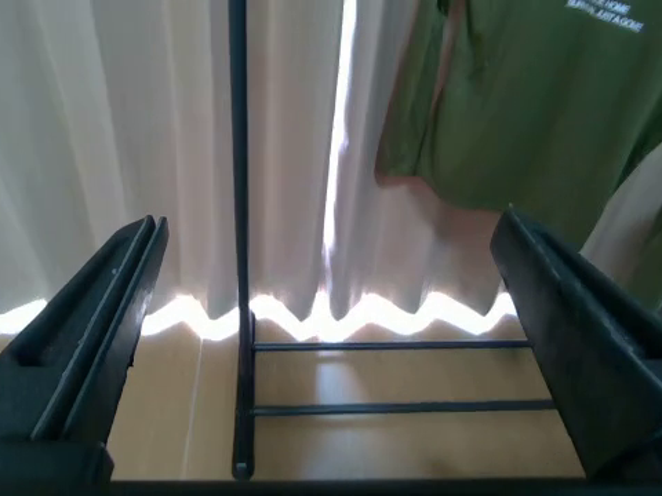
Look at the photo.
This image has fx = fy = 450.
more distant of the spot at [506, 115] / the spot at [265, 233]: The spot at [265, 233]
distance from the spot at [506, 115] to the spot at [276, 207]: 45.7 cm
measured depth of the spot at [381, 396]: 93.6 cm
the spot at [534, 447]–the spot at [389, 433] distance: 27.1 cm
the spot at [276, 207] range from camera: 92.0 cm
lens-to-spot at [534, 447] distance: 87.4 cm
